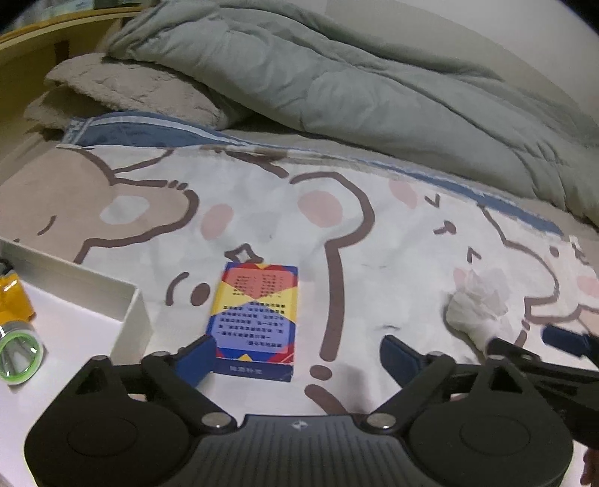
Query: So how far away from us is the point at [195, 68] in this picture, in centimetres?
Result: Approx. 36.2 cm
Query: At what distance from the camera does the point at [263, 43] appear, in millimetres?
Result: Approx. 388 mm
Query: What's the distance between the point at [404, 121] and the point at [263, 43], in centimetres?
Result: Approx. 30.2 cm
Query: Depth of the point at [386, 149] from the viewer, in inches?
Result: Approx. 18.0 in
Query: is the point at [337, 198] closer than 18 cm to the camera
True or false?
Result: False
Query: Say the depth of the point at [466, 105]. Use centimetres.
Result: Approx. 42.8 cm
